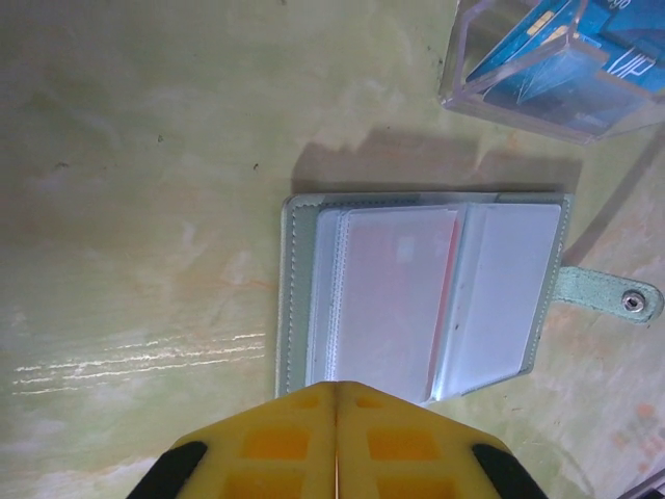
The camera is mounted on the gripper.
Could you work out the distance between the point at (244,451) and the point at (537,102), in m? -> 0.161
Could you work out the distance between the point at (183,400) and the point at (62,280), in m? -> 0.056
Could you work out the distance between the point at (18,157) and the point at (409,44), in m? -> 0.122
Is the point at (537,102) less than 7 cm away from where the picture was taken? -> no
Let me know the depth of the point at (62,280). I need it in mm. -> 110
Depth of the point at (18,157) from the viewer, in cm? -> 9.8
